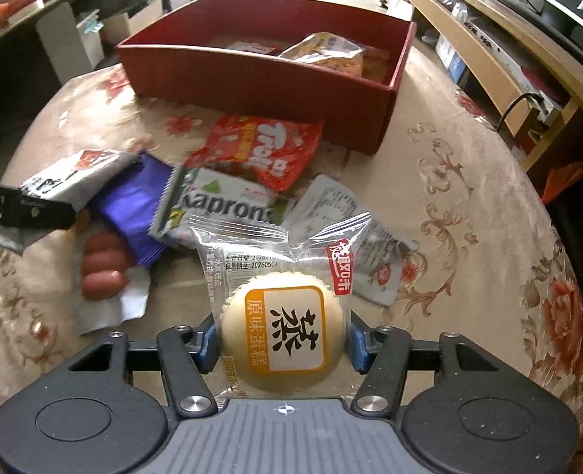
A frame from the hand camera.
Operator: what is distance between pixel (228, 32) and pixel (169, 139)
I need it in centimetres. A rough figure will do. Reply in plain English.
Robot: The straight-line distance between pixel (228, 32) and pixel (169, 139) is 23 centimeters.
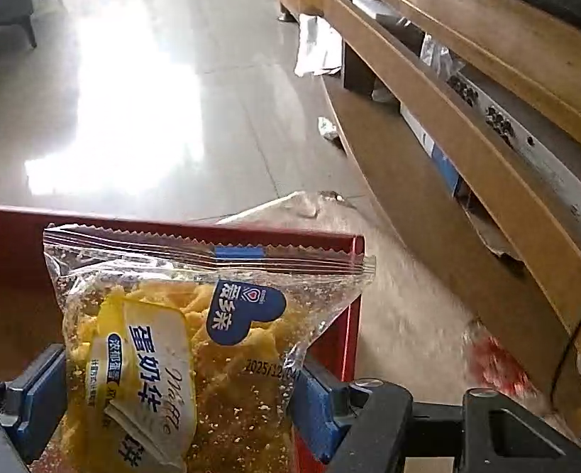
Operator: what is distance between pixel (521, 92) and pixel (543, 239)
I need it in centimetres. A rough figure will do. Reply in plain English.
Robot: The straight-line distance between pixel (521, 92) and pixel (543, 239) is 10 centimeters.
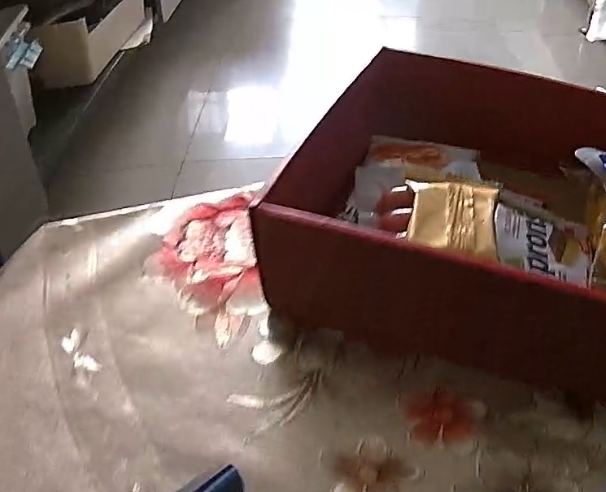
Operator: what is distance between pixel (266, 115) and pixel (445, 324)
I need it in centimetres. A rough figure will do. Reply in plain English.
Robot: The straight-line distance between pixel (266, 115) and pixel (445, 324) is 77 centimeters.
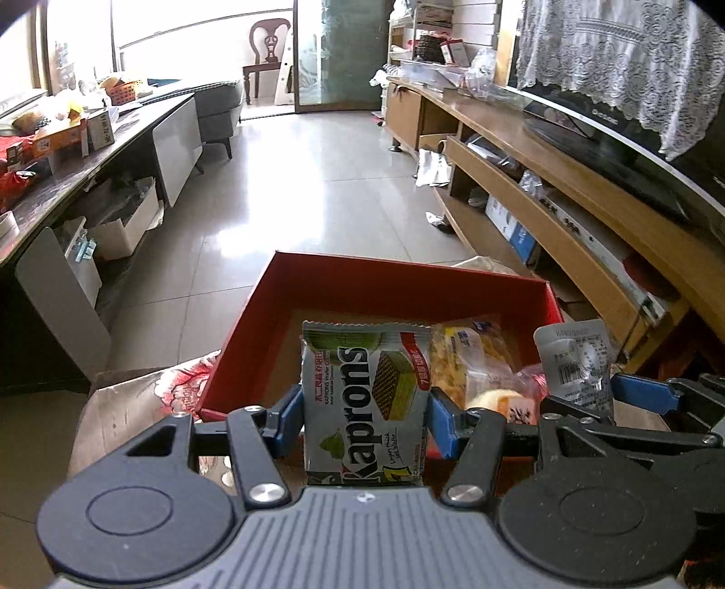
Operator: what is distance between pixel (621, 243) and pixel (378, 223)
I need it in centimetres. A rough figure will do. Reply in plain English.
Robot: The straight-line distance between pixel (621, 243) and pixel (378, 223) is 72 centimeters.
